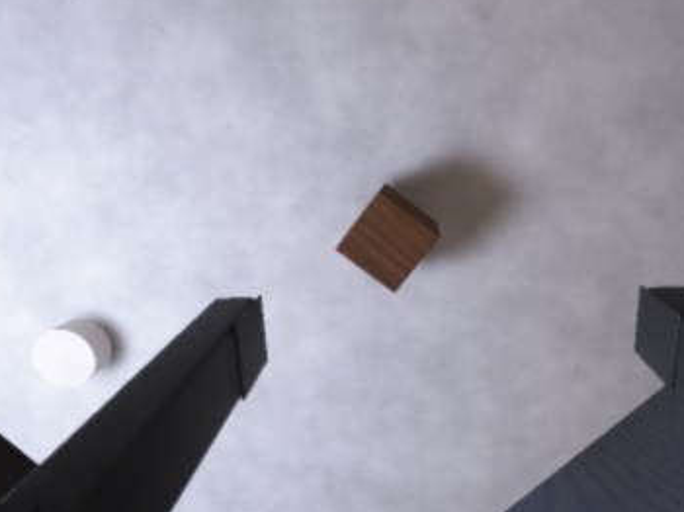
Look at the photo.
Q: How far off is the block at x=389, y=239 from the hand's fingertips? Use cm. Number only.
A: 22.6
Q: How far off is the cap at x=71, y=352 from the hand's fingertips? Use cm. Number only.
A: 43.3
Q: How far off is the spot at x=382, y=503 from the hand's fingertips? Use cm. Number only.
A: 42.3
